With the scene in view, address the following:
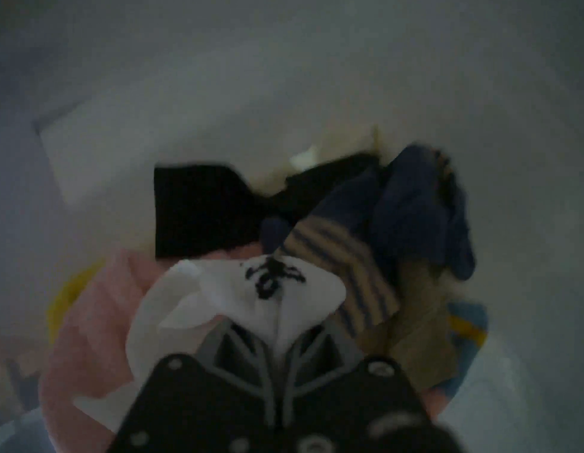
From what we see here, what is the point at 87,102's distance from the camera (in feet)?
1.09

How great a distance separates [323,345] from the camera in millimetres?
93

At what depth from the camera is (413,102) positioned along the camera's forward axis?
0.44 m

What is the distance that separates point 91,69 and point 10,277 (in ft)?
0.84

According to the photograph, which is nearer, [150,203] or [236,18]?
[150,203]

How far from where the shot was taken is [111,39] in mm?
295

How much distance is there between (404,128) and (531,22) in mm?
207

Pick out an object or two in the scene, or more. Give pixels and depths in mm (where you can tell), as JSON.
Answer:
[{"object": "navy striped sock", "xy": [360, 263]}, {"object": "black sock", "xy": [195, 209]}, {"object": "white socks", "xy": [269, 296], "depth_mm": 109}]

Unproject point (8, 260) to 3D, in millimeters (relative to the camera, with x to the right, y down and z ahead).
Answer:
(-290, 36, 246)

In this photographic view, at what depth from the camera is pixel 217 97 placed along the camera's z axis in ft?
1.21

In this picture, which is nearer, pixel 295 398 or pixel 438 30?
pixel 295 398

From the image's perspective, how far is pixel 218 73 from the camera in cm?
38.6

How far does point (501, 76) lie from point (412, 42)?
141 mm

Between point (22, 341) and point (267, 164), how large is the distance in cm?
31.3

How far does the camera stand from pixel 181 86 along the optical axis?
0.37 m

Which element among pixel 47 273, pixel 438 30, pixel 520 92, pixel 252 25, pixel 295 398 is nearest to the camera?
pixel 295 398

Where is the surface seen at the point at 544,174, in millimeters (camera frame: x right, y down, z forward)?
(340, -69, 348)

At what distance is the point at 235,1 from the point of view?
0.35 meters
